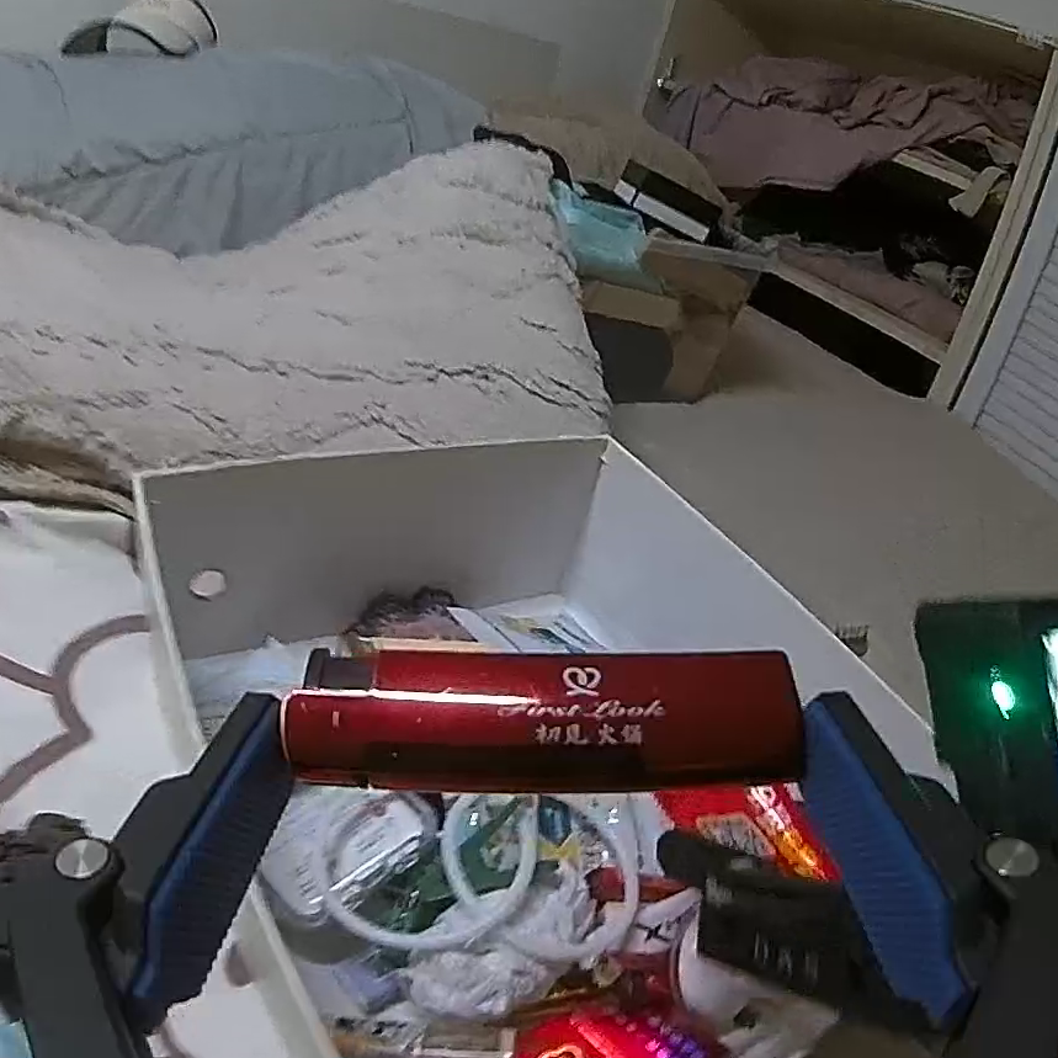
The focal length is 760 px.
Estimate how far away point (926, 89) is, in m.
0.983
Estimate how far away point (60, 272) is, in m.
0.512
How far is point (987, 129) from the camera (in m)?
0.928
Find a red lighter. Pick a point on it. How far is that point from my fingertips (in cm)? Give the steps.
Where the fingertips would meet: pixel (539, 705), depth ≈ 13.1 cm
Red lighter: pixel (540, 723), depth ≈ 10.8 cm
Forward = object depth - fingertip depth = 10.8 - 13.1 = -2.3 cm
Right of the fingertips ≈ 0.0 cm
Down from the fingertips ≈ -0.3 cm
Straight-line distance = sqrt(forward^2 + right^2 + down^2) = sqrt((-2.3)^2 + 0.0^2 + (-0.3)^2) = 2.3 cm
